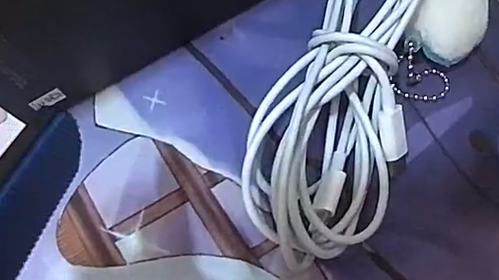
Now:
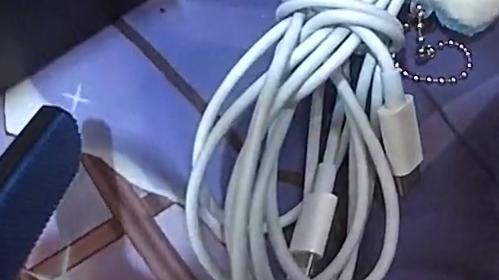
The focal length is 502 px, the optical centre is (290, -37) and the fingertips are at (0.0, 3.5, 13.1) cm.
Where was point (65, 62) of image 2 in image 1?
[146, 73]
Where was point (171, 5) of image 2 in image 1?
[229, 34]
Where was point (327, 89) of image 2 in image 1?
[341, 99]
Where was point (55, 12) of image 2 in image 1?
[140, 36]
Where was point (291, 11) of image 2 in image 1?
[319, 43]
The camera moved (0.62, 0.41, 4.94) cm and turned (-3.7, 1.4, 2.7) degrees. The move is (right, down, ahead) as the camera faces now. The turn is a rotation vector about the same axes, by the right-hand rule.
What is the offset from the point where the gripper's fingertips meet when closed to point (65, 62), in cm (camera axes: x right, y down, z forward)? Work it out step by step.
Match in image 1: (146, 73)
Lens distortion: too large to triangulate
Estimated depth ≈ 12.6 cm
Right of the camera ≈ -6.2 cm
Down from the camera ≈ 2.7 cm
Offset = (right, down, depth) - fingertips = (-6.2, 2.7, 12.6) - (0.0, 3.5, 13.1) = (-6.2, -0.8, -0.5) cm
Would the fingertips close on that exact spot? no
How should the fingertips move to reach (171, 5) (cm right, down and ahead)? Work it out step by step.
Match in image 1: (229, 34)
Lens distortion: small
Without the rotation = (229, 34) rotated by (3.7, -1.4, -2.7) degrees = (220, 4)
Parallax in x = 220 - 171 = 49 px
Pixels from centre = 220 - 290 = -70 px
Depth = (focal length · move right - pixels from centre · move ahead) / parallax = (502 · 0.62 - (-70) · 4.94) / 49 = (311.24 - (-345.8)) / 49 = 657.04 / 49 = 13.4 cm
Right of the camera = (x - centre x) · depth / focal length = (171 - 290) · 13.4 / 502 = -3.2 cm
Down from the camera = (y - centre y) · depth / focal length = (5 - (-37)) · 13.4 / 502 = 1.1 cm
Offset = (right, down, depth) - fingertips = (-3.2, 1.1, 13.4) - (0.0, 3.5, 13.1) = (-3.2, -2.4, 0.3) cm
Would the fingertips close on that exact spot? no
